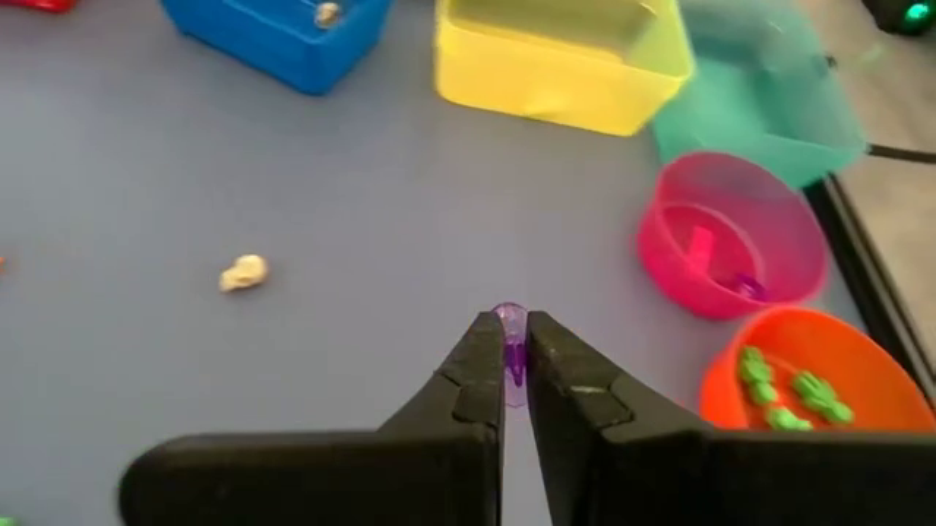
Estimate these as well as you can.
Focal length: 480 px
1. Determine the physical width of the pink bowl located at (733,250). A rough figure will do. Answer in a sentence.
It measures about 114 millimetres.
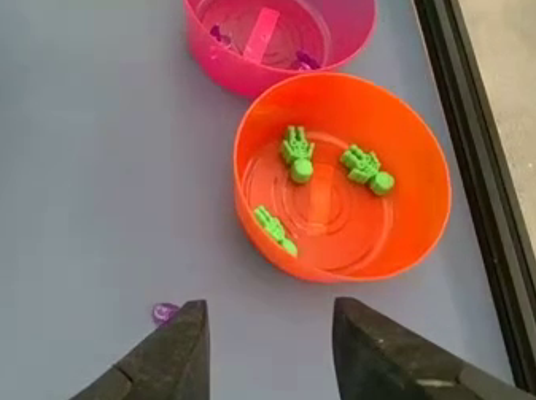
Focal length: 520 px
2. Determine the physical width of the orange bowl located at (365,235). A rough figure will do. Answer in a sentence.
It measures about 115 millimetres.
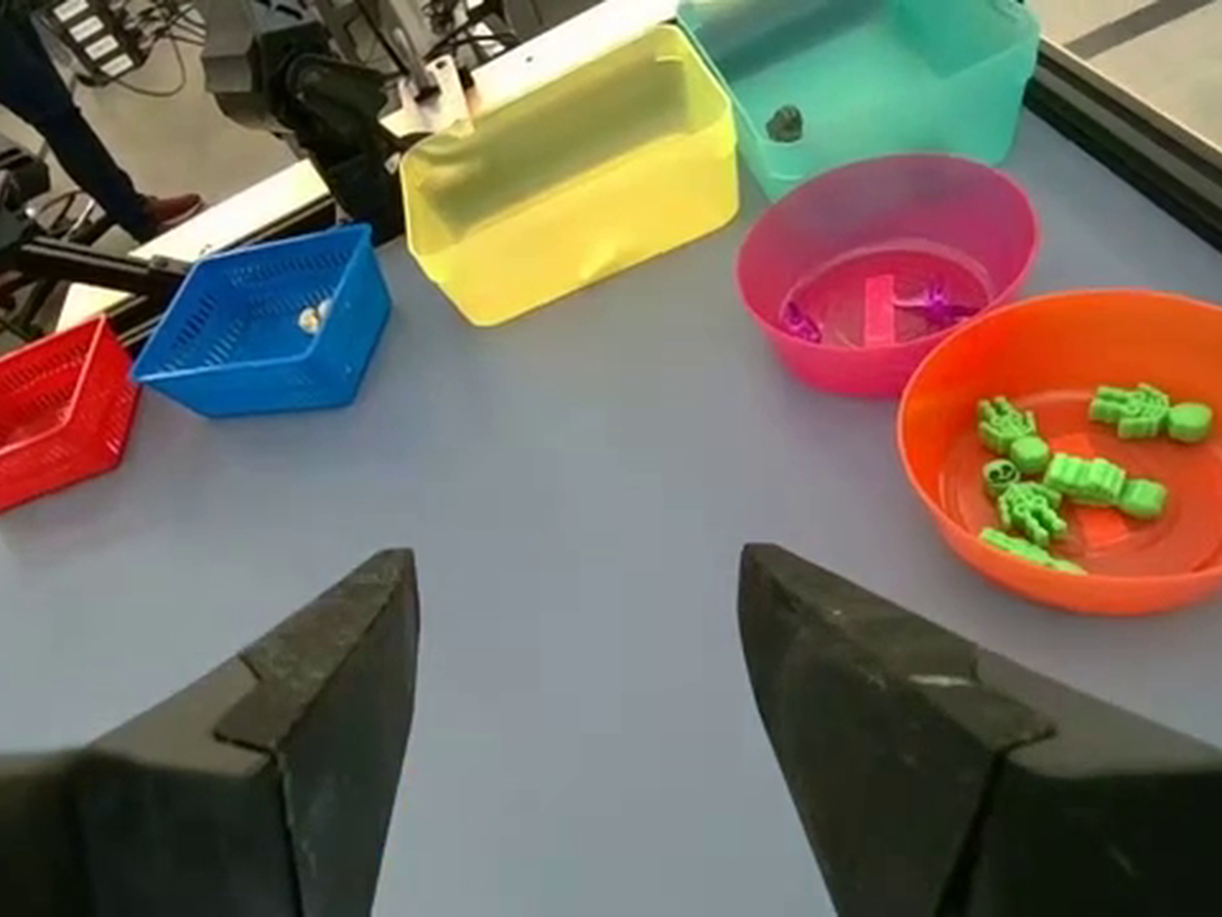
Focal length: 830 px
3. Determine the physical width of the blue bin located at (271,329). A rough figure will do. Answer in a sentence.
It measures about 166 millimetres.
